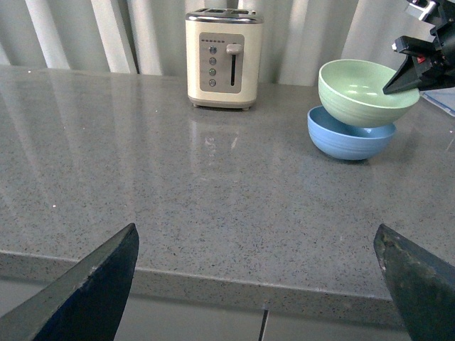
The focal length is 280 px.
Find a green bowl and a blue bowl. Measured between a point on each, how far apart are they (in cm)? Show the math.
Green bowl: pixel (351, 84), depth ~ 46.5 cm
Blue bowl: pixel (340, 140), depth ~ 40.0 cm
Gap across the image ~ 10.9 cm
Depth gap = 46.5 - 40.0 = 6.5 cm
Straight-line distance = sqrt(gap across the image**2 + depth gap**2) = sqrt(10.9**2 + 6.5**2) = 12.7 cm
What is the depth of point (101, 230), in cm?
29.9
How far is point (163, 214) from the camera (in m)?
0.323
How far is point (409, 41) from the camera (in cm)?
36.4
